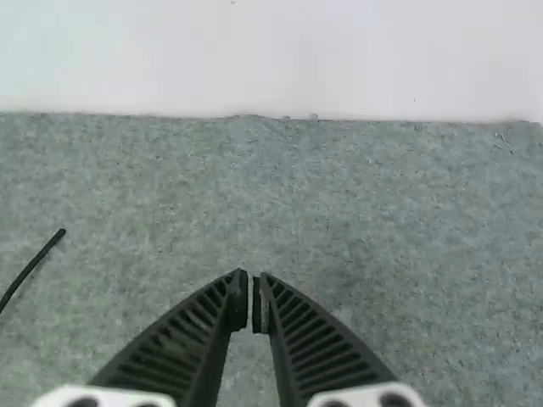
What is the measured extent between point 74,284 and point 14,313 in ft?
0.149

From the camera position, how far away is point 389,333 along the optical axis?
12.56 inches

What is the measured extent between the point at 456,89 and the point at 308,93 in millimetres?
180

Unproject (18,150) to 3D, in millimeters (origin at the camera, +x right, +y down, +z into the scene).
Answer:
(-261, -53, 381)

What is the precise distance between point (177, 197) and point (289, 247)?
0.119 metres

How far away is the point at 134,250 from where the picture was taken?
13.09 inches

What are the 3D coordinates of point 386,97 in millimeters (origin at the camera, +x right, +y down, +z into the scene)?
(128, -129, 464)

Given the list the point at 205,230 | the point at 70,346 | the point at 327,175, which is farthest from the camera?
the point at 327,175

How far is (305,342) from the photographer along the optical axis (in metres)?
0.095

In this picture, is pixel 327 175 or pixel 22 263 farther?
pixel 327 175

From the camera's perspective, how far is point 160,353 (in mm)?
88

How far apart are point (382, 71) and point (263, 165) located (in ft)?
0.575

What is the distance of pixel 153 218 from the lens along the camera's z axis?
35.3cm

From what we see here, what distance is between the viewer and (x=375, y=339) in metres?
0.315

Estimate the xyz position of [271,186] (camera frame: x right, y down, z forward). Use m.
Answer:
(-0.009, -0.018, 0.389)

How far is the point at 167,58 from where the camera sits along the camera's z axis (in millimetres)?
394

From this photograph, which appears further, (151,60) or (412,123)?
(412,123)

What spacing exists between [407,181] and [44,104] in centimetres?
40.3

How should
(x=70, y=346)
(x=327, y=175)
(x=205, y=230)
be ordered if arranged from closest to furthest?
1. (x=70, y=346)
2. (x=205, y=230)
3. (x=327, y=175)

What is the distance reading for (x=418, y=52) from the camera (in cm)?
41.7

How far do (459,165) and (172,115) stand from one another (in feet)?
1.100

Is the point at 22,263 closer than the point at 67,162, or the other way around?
the point at 22,263

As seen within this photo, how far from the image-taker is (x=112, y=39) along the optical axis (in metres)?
0.370
